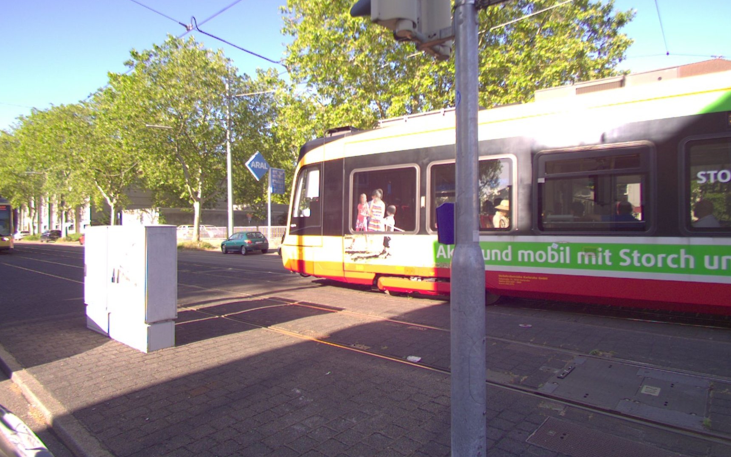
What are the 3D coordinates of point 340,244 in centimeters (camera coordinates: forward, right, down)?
(870, -53, 31)

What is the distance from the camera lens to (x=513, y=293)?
6.89 metres

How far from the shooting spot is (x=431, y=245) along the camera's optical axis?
295 inches

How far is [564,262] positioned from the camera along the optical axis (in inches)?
250

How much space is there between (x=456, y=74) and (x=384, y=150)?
20.4ft

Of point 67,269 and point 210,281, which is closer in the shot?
point 210,281

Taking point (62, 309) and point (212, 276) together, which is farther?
point (212, 276)

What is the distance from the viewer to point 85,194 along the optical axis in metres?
45.5

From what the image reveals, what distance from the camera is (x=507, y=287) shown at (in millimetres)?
6877

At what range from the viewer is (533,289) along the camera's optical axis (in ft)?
21.7

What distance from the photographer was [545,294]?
6558 mm

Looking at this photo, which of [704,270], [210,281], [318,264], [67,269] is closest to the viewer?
[704,270]

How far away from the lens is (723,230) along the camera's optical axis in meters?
5.35

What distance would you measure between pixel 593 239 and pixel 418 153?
10.2ft

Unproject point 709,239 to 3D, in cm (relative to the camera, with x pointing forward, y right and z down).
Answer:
(542, 430, 13)

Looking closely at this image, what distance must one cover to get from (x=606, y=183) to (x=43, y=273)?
16.7 meters

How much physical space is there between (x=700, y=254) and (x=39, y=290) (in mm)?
12746

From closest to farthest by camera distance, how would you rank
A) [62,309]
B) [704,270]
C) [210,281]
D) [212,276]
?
1. [704,270]
2. [62,309]
3. [210,281]
4. [212,276]

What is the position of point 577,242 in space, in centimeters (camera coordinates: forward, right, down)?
(626, 308, 20)

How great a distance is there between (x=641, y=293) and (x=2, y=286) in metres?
14.0

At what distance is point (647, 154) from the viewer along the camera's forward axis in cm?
635

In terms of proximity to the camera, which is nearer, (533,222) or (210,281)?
(533,222)

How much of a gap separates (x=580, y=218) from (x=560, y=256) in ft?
2.02
